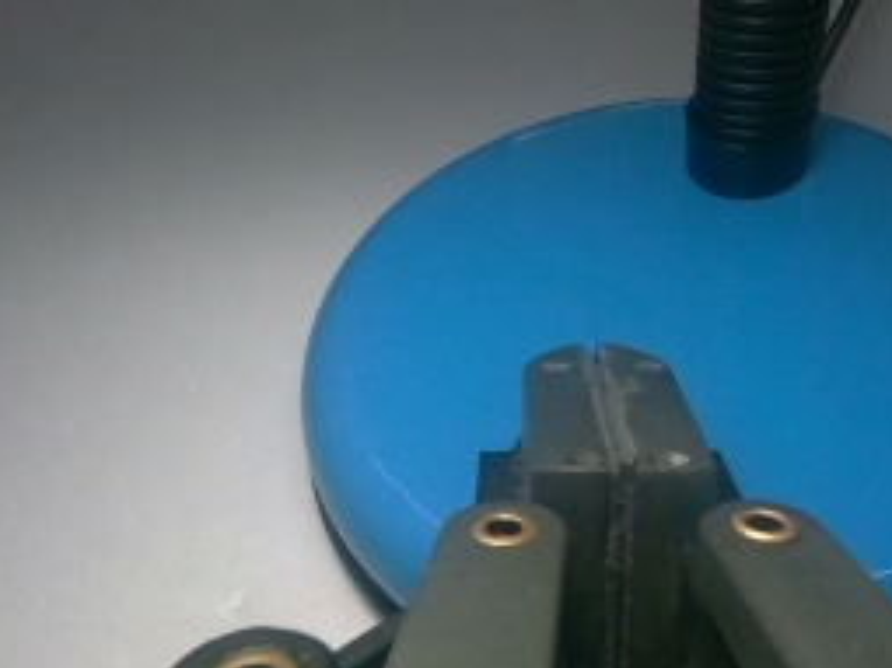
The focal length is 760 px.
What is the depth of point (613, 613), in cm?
8.0
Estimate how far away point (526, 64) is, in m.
0.24
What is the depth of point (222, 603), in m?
0.14
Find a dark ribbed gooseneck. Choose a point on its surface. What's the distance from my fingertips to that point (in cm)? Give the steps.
Where the fingertips would meet: at (594, 463), depth ≈ 11.2 cm
Dark ribbed gooseneck: at (760, 57), depth ≈ 12.9 cm
Forward = object depth − fingertip depth = 12.9 − 11.2 = 1.7 cm
Right of the fingertips ≈ 3.0 cm
Down from the fingertips ≈ -6.8 cm
Straight-line distance = √(forward² + right² + down²) = √(1.7² + 3.0² + (-6.8)²) = 7.6 cm
